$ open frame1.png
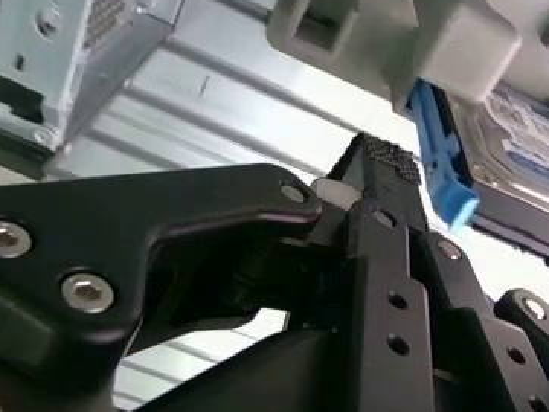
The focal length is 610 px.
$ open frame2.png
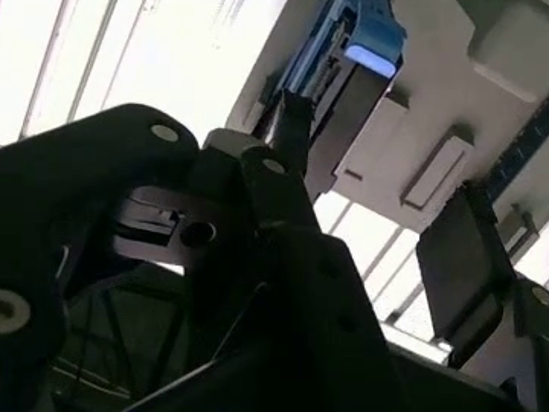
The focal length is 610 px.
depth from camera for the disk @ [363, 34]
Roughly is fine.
182mm
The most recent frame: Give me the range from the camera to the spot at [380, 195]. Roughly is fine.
382mm
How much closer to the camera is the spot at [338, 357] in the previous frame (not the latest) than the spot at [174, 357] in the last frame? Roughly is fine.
1367mm
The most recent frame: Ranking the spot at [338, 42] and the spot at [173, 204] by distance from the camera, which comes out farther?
the spot at [338, 42]
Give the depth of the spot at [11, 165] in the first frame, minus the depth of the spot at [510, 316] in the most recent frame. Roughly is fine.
108mm
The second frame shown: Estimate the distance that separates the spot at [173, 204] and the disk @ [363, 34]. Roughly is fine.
106mm
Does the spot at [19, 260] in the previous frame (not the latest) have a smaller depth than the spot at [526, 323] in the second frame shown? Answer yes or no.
yes
